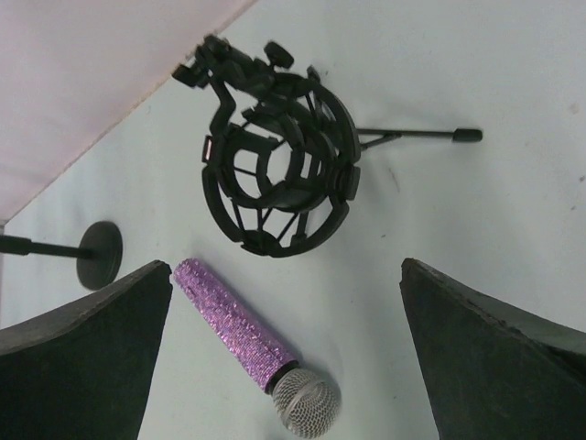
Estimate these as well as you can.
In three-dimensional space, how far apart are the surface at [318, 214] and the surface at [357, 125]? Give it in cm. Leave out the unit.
9.6
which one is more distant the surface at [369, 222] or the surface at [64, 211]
surface at [64, 211]
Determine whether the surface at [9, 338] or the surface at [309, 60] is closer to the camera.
surface at [9, 338]
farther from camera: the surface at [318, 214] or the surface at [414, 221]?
surface at [318, 214]
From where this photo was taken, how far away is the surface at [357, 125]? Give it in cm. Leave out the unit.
38.9
